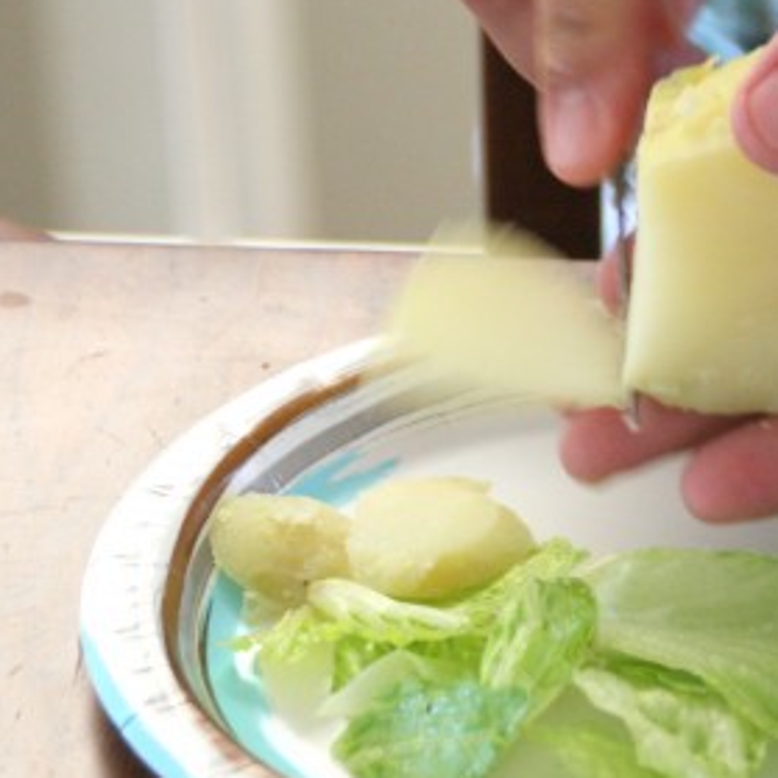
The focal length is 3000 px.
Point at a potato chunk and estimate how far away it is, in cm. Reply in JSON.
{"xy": [433, 536], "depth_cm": 66.9}
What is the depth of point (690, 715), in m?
0.618
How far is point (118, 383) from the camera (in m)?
0.773
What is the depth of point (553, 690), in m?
0.624
